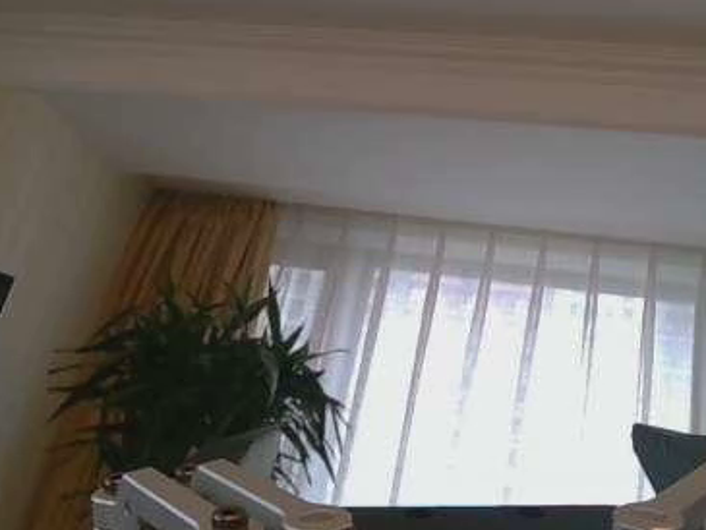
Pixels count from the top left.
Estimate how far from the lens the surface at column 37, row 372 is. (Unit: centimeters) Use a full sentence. The z-distance from the camera to the surface at column 37, row 372 is 255.2 centimeters.
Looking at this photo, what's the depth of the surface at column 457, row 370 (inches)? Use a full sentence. The surface at column 457, row 370 sits 103.9 inches from the camera.
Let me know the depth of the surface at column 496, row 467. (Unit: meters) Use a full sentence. From where the picture was taken, the surface at column 496, row 467 is about 2.475 meters away.
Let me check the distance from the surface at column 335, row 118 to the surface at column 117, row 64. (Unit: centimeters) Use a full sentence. The actual distance between the surface at column 335, row 118 and the surface at column 117, row 64 is close to 68.3 centimeters.
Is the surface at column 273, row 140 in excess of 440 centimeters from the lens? Nope
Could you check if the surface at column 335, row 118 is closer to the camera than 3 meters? Yep
